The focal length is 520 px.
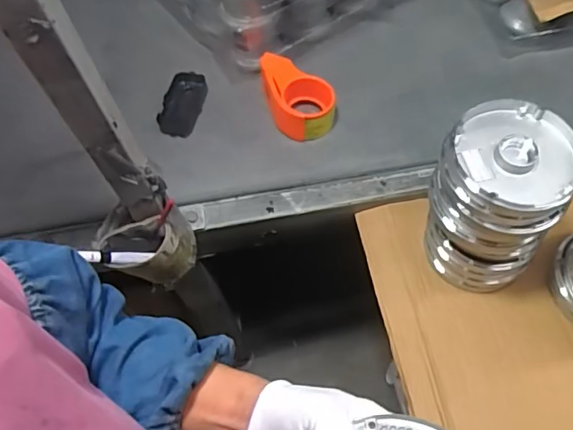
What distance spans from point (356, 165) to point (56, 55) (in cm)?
45.7

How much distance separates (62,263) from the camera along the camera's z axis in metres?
0.384

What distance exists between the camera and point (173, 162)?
0.789 metres

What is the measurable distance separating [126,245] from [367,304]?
804mm

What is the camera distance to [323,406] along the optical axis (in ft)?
1.083

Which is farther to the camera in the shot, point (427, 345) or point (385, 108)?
point (385, 108)

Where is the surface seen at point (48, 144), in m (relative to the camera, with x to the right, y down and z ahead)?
(-0.352, -0.104, 0.801)

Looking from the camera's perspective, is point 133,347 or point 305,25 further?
point 305,25

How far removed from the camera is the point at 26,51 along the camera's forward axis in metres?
0.429

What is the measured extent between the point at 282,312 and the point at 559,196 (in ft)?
3.162

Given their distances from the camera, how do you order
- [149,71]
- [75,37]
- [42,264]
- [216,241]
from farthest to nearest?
[149,71] → [216,241] → [75,37] → [42,264]

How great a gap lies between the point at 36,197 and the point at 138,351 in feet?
1.591

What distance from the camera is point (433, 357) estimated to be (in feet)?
2.104

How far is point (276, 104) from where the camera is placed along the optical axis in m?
0.786

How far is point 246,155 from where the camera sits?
792 mm

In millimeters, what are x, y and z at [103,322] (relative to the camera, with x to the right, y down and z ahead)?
(-140, 83, 405)

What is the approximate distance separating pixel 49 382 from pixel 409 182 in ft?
1.921

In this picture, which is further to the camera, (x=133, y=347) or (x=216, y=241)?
(x=216, y=241)

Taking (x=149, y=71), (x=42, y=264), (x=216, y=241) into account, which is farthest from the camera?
(x=149, y=71)

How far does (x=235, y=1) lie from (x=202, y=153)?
22.9 cm

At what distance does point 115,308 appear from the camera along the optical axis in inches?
16.82

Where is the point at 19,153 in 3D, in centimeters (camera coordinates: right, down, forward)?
(-39.7, -9.1, 80.6)

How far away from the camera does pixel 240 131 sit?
81.6 cm
